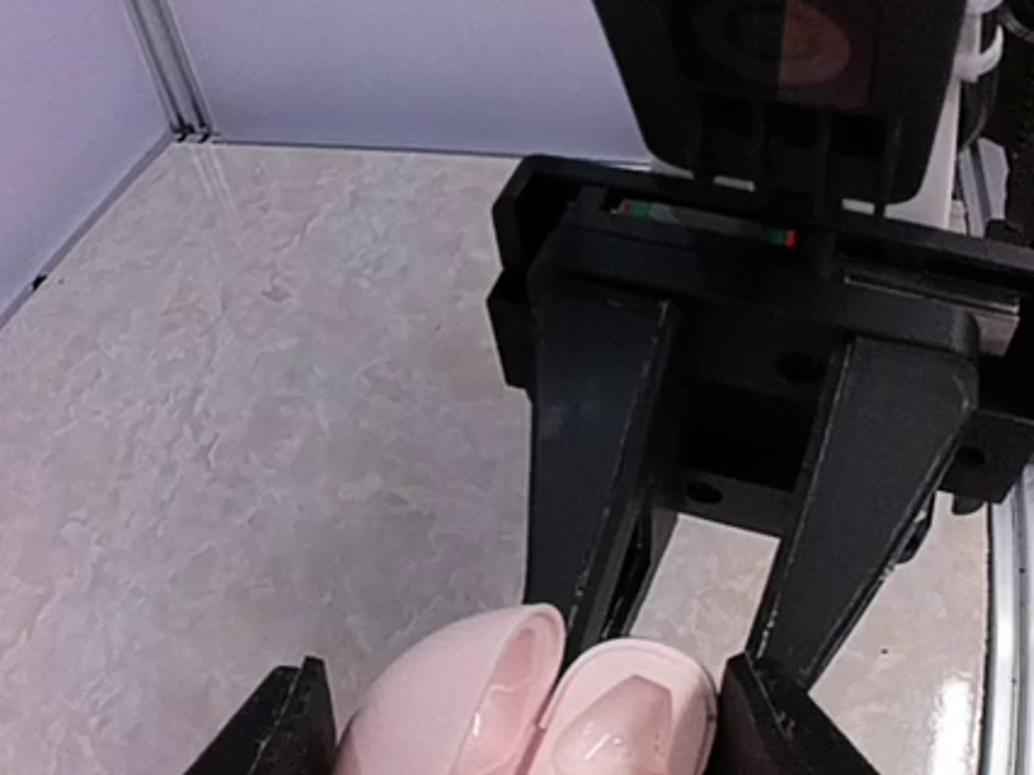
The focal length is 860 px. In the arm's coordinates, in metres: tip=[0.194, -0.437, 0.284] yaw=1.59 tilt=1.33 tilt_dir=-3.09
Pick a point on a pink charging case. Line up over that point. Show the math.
Pink charging case: pixel (469, 761)
Where the gripper would land: (522, 702)
Gap right in the picture ≈ -0.004 m
Gap up in the picture ≈ -0.011 m
Picture right, in the arm's axes = (cos(yaw), sin(yaw)) = (cos(1.59), sin(1.59)) = (-0.019, 1.000)
Picture up, in the arm's axes = (-sin(yaw), cos(yaw)) = (-1.000, -0.019)
Move = gap right × picture right + gap up × picture up = -0.004 × (-0.019, 1.000) + (-0.011) × (-1.000, -0.019) = (0.011, -0.004) m
Goal = tip + move = (0.194, -0.437) + (0.011, -0.004) = (0.205, -0.441) m
Length of the move = √(0.011² + (-0.004)²) = 0.012 m
Already lined up (within 0.02 m)? 0.012 < 0.02, so yes
